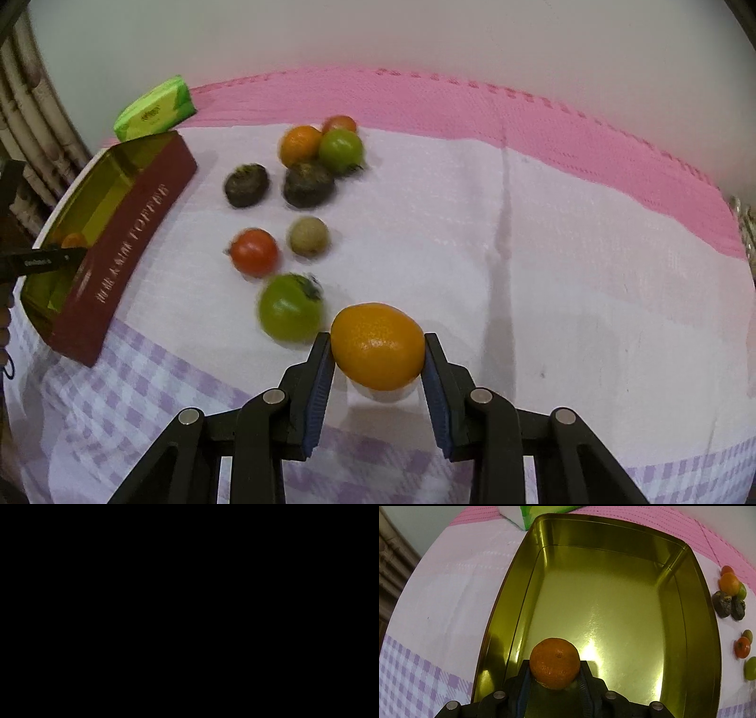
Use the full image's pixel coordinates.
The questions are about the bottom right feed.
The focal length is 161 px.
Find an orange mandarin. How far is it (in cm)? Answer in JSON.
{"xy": [555, 668], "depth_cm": 9.7}
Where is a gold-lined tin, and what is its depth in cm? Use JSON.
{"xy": [631, 608], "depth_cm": 14.3}
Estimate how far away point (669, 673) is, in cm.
11.6
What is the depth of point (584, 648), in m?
0.13
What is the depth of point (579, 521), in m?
0.14
